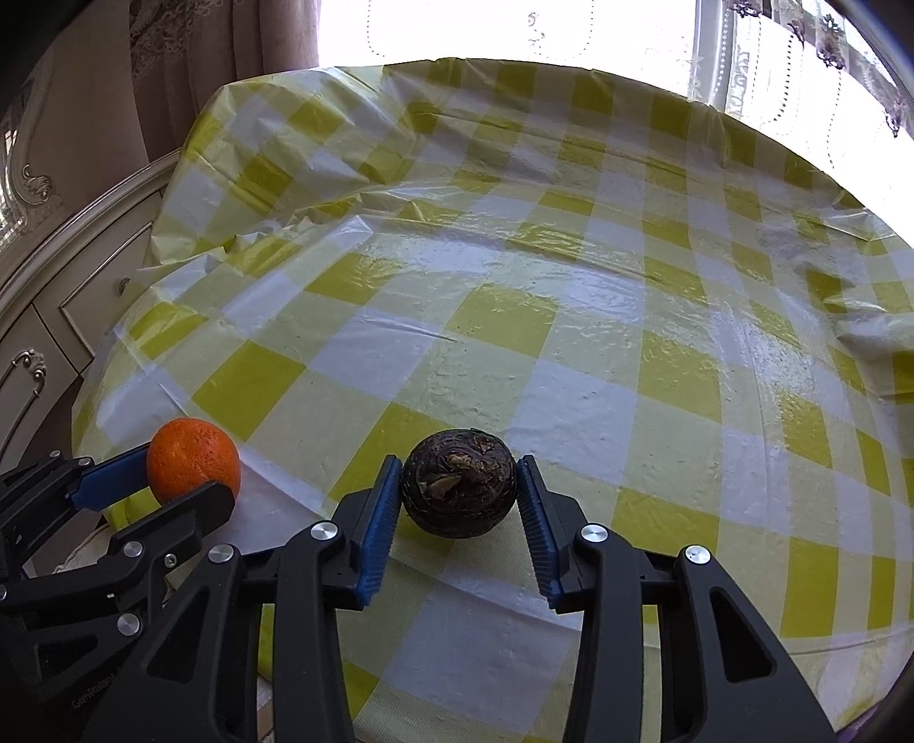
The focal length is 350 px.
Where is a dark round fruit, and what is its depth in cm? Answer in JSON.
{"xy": [458, 483], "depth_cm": 10.6}
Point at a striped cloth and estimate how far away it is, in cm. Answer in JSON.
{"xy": [578, 267], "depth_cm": 24.5}
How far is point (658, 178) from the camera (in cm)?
33.6
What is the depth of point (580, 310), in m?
0.212
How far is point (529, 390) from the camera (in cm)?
17.2
